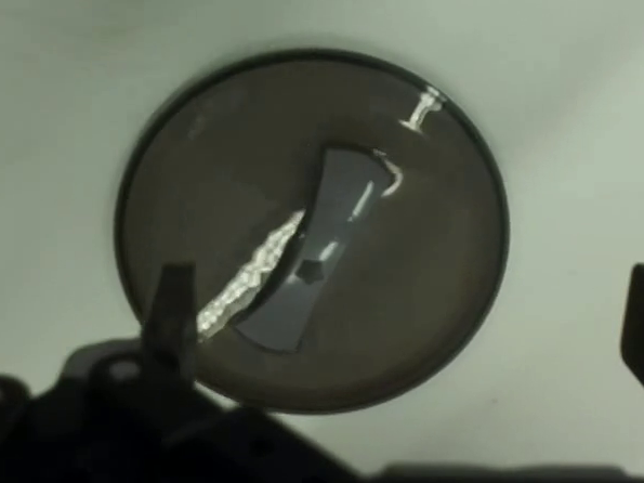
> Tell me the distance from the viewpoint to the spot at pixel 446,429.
266 mm
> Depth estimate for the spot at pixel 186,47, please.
213 mm
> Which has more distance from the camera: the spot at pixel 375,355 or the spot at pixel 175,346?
the spot at pixel 375,355
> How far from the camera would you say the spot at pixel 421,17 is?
214 mm
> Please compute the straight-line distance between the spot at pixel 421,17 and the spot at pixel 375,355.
102 mm
